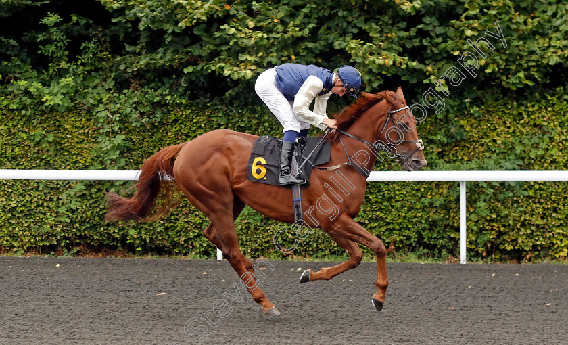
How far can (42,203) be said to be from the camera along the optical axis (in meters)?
15.1

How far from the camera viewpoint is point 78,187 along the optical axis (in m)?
14.8

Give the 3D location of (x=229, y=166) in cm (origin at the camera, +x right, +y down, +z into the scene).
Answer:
(-48, -6, 1034)

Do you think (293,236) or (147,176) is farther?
(293,236)

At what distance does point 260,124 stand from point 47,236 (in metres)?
3.14

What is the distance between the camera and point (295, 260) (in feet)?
47.5

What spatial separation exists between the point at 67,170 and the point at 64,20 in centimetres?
251

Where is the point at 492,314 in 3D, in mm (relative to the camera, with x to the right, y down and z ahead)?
(1749, 1193, 9875)

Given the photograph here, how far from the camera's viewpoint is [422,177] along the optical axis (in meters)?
13.5

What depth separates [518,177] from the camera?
1330cm

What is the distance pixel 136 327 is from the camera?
9.12m

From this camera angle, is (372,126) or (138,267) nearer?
(372,126)

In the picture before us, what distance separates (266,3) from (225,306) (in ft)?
14.4

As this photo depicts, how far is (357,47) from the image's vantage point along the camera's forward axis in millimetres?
13336

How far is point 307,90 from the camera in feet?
31.5

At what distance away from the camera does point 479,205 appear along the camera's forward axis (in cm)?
1412

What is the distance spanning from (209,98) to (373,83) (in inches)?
92.6

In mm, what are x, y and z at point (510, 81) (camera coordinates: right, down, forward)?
(2654, -1067, 13820)

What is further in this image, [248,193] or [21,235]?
[21,235]

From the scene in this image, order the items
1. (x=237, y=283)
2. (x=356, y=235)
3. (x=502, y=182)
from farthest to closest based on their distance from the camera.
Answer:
(x=502, y=182) → (x=237, y=283) → (x=356, y=235)

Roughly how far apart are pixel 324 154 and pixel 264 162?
54 centimetres

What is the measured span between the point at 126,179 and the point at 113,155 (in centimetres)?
96

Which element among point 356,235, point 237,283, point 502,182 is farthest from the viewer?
point 502,182
